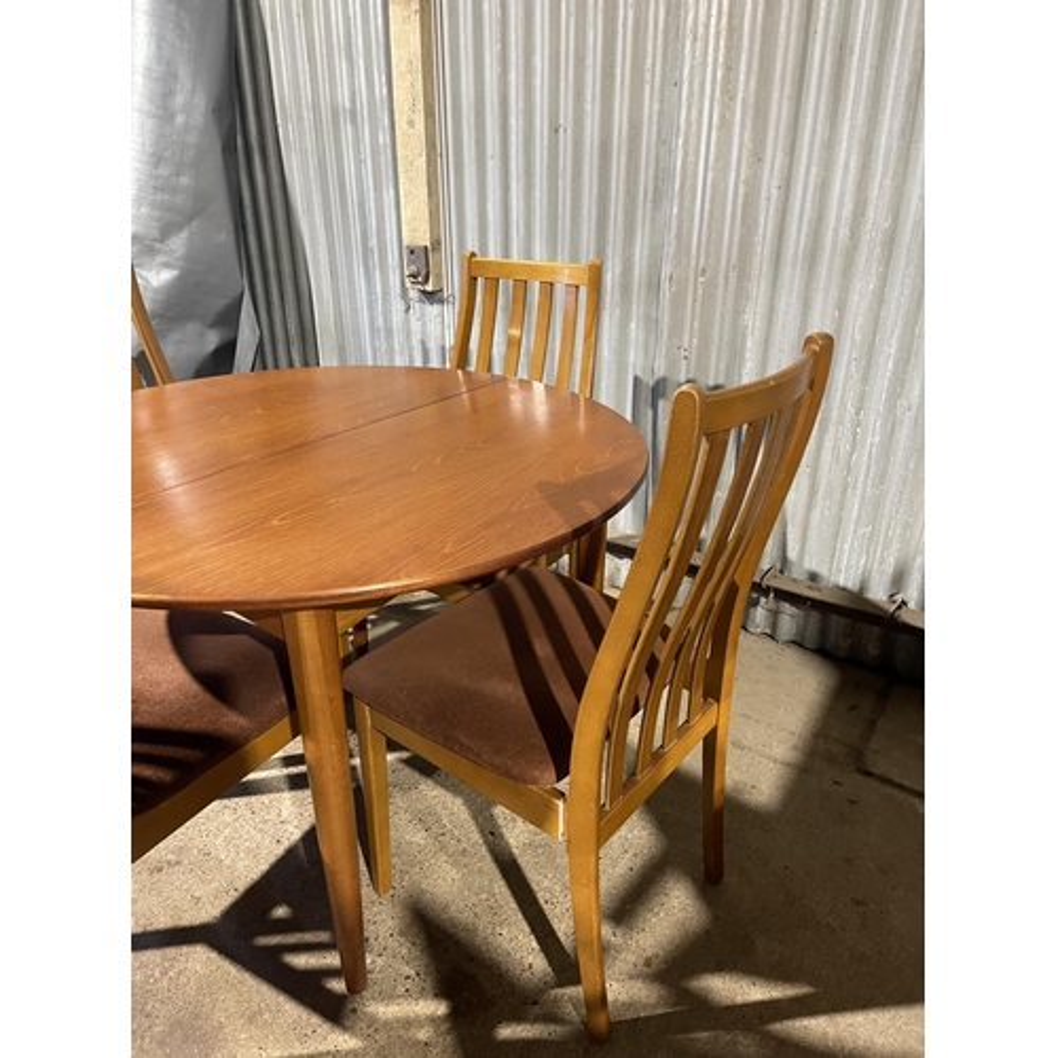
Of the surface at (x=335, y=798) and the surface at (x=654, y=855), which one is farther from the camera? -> the surface at (x=654, y=855)
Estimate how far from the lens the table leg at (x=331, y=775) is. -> roughly 1.38 m
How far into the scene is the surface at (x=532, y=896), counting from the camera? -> roughly 1.71 m
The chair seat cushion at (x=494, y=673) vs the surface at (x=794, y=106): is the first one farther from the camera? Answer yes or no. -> no
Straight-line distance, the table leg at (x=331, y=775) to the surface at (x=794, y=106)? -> roughly 1.57 m
